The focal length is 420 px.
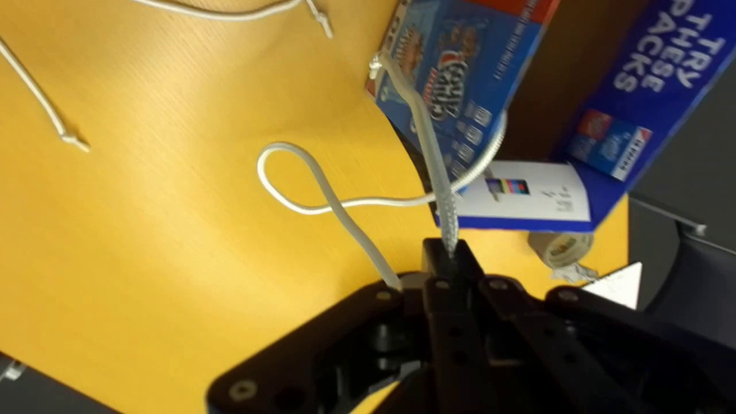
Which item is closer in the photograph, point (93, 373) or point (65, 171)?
point (65, 171)

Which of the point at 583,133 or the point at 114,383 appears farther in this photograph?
the point at 114,383

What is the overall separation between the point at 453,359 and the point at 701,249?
3.457 ft

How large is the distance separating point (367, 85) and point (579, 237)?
448 millimetres

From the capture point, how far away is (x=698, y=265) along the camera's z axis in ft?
3.134

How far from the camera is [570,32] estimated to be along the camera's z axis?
444 mm

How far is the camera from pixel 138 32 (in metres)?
0.393

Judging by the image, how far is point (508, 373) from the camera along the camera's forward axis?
9.3 cm

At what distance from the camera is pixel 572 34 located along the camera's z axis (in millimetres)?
440

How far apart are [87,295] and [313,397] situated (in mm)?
587

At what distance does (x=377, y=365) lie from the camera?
4.81 inches

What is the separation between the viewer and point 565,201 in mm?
374

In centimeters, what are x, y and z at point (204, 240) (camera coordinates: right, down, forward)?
(-21.4, 3.9, 54.8)

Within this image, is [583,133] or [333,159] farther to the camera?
[333,159]

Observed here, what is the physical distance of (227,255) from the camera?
22.50 inches

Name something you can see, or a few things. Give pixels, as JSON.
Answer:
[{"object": "held string", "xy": [429, 140]}]

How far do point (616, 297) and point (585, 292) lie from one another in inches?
35.44

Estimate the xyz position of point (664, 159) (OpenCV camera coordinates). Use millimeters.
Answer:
(589, -101, 844)
